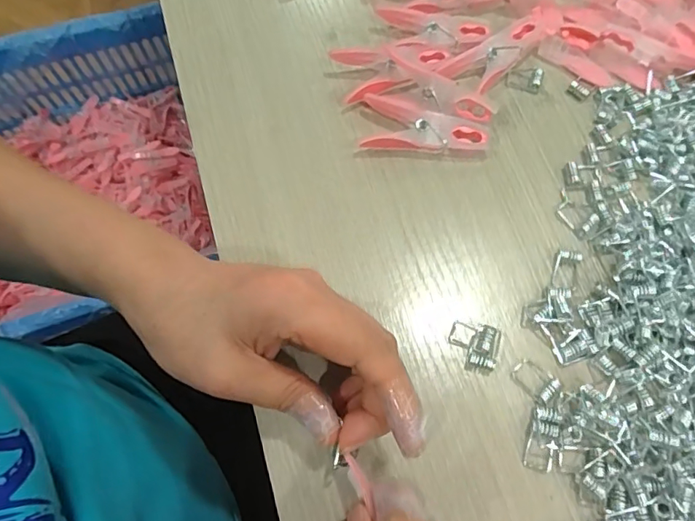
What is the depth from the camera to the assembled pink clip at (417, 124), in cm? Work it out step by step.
Opposite edges: (361, 141), (487, 148)
Real size across the line of sight: about 7.7 cm
Apparent size = sqrt((487 - 361)^2 + (148 - 141)^2) = 126 px
Focal length: about 490 px
Depth = focal length * real size / apparent size = 490 * 7.7 / 126 = 29.9 cm
